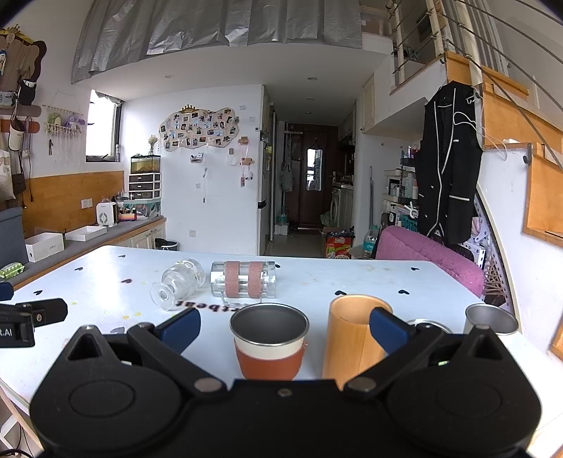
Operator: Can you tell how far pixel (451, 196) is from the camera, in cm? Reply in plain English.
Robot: The camera is separated from pixel (451, 196) by 83.3 cm.
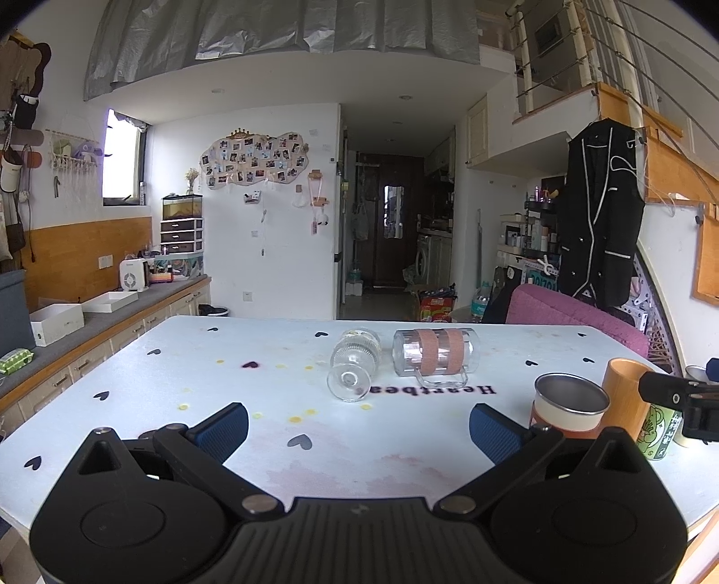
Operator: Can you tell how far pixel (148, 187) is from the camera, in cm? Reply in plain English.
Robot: The camera is separated from pixel (148, 187) by 234.2 cm.
